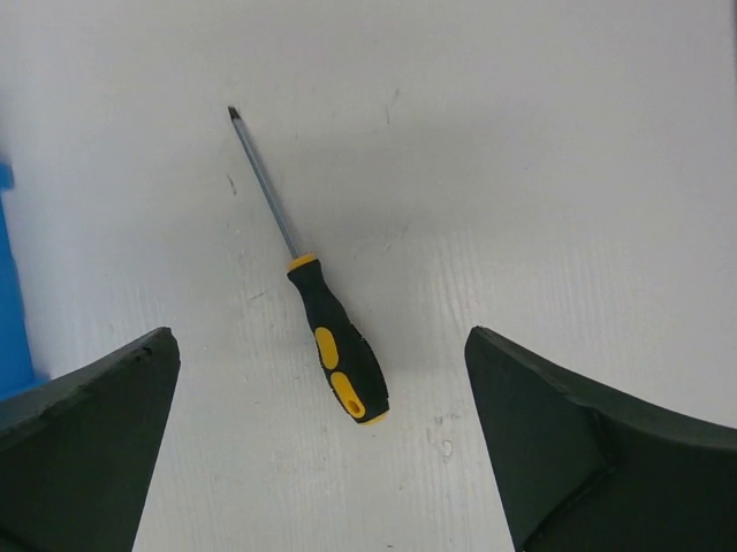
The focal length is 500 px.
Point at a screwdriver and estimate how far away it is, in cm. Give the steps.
Location: (348, 361)
Edges: (235, 108), (374, 421)
Span in pixels = √((374 - 235)² + (421 - 108)²) = 342 px
Actual span ≈ 19.8 cm
Depth = focal length · actual span / span in pixels = 500 · 19.8 / 342 = 28.9 cm
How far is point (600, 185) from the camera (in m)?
0.284
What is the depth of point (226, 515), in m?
0.309
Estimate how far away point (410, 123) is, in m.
0.289
